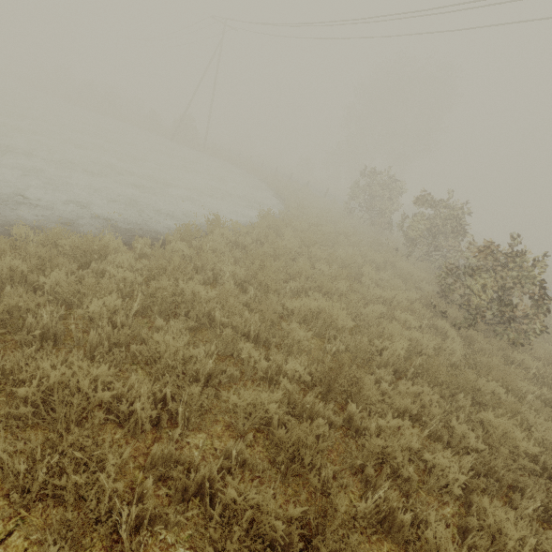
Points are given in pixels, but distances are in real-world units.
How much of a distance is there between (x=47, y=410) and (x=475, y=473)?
4861 mm

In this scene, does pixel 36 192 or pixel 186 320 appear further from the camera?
pixel 36 192

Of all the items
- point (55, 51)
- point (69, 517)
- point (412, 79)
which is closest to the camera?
point (69, 517)

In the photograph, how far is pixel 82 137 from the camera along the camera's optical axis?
18275 mm

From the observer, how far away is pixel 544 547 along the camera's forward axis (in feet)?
9.80

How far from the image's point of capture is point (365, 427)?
3.73 metres

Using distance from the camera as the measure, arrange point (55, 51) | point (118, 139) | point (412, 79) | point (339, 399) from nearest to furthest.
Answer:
point (339, 399) < point (118, 139) < point (412, 79) < point (55, 51)

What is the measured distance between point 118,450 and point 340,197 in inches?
1256

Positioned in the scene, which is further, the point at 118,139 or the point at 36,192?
the point at 118,139

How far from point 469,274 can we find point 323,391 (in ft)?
18.9

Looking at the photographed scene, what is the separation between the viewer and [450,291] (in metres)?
9.02

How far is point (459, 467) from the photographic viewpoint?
11.5 ft

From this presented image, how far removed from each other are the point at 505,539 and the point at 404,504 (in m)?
0.88

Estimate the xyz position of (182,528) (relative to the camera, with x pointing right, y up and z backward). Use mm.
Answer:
(-750, -2007, -2392)

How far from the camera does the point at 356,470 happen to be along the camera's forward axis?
339cm

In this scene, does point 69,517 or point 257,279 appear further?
point 257,279

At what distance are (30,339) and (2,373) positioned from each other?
0.41 meters

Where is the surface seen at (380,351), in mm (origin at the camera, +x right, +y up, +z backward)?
(1920, -1392, -5556)

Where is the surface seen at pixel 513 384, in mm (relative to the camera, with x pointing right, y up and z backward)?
(4158, -1908, -5363)

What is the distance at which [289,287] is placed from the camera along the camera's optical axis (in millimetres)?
6512

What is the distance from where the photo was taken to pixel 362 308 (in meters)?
6.68
